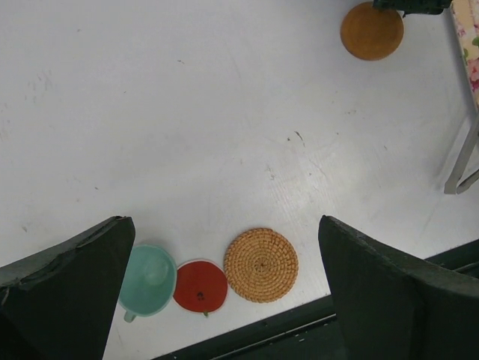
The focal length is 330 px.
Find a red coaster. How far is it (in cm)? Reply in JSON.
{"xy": [201, 281], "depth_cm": 48.4}
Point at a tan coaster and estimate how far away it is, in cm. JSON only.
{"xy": [260, 258], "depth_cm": 47.4}
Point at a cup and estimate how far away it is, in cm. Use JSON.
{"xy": [148, 286], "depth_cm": 47.9}
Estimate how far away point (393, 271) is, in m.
0.08
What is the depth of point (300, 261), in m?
0.47
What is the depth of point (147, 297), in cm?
46.1
